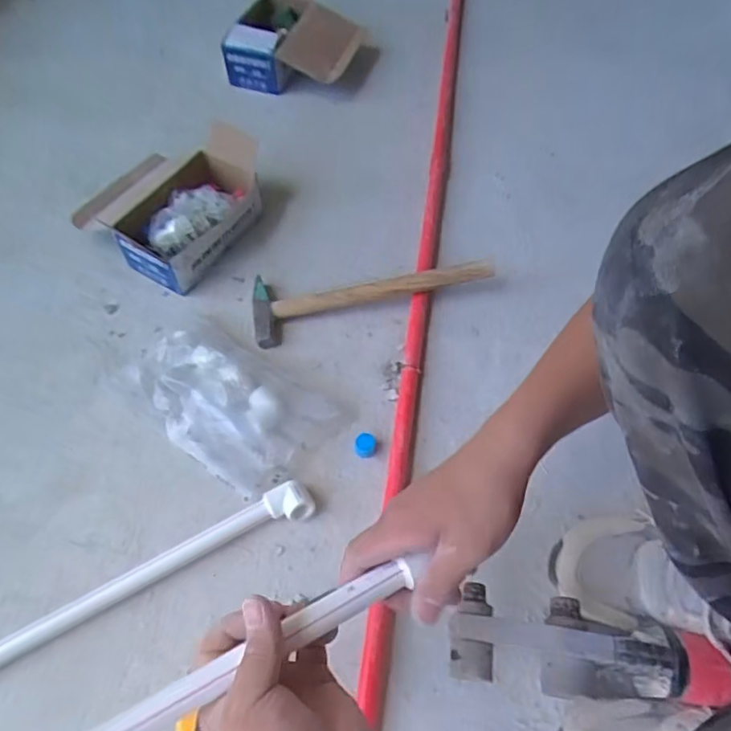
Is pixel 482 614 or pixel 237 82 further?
pixel 237 82

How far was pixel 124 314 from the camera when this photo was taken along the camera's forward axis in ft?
2.35

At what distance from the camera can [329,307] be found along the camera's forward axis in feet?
2.31

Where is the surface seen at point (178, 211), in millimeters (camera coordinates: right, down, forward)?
(-248, -204, 727)

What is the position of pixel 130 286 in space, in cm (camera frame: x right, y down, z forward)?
(-31.9, -10.8, 74.5)

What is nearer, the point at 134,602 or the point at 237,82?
the point at 134,602

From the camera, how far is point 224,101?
3.370 ft

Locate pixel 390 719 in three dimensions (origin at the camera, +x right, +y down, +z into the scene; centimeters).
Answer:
(2.2, 31.4, 48.7)

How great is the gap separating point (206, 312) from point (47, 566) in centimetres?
33.3

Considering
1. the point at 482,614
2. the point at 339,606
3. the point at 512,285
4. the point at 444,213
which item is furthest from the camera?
the point at 444,213

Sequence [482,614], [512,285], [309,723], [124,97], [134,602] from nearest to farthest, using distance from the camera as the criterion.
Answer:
1. [309,723]
2. [482,614]
3. [134,602]
4. [512,285]
5. [124,97]

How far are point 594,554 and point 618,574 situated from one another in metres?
0.03

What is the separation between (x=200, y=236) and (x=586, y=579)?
59.2 centimetres

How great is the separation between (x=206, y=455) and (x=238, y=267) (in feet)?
0.94

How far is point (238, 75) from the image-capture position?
972mm

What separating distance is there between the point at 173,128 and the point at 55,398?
535 millimetres

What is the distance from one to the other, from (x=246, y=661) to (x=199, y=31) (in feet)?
3.20

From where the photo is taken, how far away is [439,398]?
64.7 centimetres

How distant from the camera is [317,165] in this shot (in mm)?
1115

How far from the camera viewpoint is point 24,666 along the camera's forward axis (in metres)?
0.51

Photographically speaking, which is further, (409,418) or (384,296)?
(384,296)

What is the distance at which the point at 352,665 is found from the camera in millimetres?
509

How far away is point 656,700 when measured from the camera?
0.45 metres
